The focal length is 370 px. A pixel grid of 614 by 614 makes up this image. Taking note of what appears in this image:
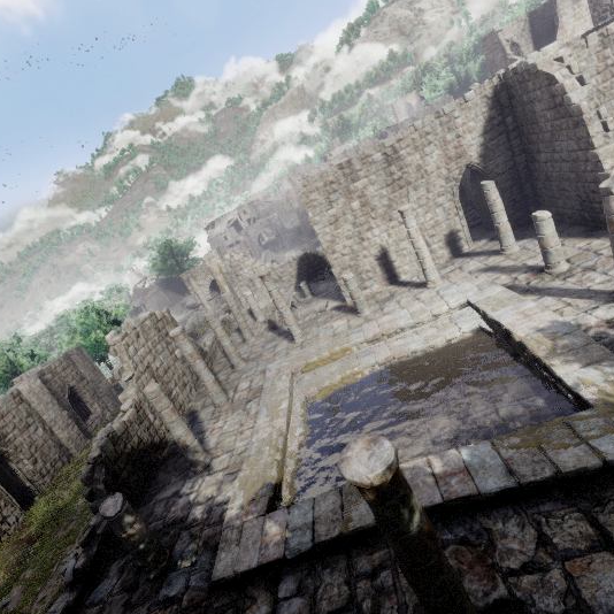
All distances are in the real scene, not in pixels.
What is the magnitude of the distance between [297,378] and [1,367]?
3194cm

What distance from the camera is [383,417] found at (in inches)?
429

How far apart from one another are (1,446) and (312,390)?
1896cm

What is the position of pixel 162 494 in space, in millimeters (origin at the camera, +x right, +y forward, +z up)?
(-4811, 12054, -6265)

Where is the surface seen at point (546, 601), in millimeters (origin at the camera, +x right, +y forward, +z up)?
(3385, 5262, -4174)

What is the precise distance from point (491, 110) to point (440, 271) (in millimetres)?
7672

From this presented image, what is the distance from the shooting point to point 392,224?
63.0 feet

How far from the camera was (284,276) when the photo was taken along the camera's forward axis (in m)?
30.2

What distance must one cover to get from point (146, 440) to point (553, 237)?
16.5 m

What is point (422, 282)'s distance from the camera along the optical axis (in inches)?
729

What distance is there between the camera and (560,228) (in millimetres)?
16535

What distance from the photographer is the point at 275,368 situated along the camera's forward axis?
16143 mm

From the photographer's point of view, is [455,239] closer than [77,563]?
No

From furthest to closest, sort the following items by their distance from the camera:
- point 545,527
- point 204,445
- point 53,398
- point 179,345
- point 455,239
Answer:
point 53,398 > point 455,239 > point 179,345 > point 204,445 > point 545,527

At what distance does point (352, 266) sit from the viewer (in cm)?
1966

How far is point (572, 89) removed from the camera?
13.2 meters

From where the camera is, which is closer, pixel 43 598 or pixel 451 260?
pixel 43 598

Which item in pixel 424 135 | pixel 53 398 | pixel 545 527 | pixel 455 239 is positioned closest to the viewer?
pixel 545 527

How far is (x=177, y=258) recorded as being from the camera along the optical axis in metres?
72.5

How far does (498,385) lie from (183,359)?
577 inches

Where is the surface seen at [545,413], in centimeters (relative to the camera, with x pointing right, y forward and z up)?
(542, 850, -242)

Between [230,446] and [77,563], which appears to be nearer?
[77,563]

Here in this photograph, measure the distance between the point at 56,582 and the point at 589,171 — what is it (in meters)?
25.0
